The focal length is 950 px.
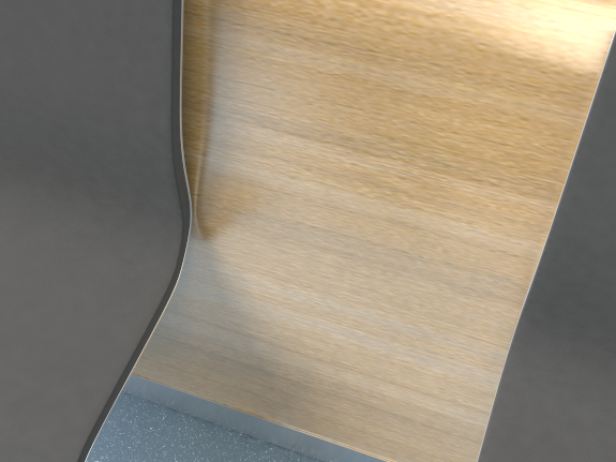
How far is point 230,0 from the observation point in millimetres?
1147

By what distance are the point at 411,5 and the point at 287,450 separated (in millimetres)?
826

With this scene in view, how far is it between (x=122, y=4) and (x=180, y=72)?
11 centimetres

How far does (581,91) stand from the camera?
1073mm

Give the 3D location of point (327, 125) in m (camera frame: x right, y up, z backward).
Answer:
(0.02, 0.13, -1.21)

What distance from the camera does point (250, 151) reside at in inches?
49.9

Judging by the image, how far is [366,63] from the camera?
1.14m

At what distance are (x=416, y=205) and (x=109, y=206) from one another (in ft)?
1.46

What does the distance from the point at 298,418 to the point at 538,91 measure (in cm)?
71

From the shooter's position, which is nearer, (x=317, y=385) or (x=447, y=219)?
(x=447, y=219)

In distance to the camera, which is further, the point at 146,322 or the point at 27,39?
the point at 146,322

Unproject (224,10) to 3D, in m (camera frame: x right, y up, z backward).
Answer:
(-0.10, 0.27, -1.15)

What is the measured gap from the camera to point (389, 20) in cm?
110

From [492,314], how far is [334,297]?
22 cm

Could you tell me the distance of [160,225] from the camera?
1.35 meters

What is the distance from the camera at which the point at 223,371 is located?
155cm

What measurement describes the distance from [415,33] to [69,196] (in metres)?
0.57

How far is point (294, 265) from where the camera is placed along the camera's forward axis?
1362mm

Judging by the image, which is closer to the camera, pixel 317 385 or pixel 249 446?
pixel 317 385

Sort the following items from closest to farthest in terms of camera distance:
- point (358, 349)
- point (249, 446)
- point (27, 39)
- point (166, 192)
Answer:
point (27, 39) < point (166, 192) < point (358, 349) < point (249, 446)

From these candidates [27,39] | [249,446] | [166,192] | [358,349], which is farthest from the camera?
[249,446]

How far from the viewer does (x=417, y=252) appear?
1277mm

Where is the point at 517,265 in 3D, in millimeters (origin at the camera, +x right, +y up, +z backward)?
(266, -44, -1237)
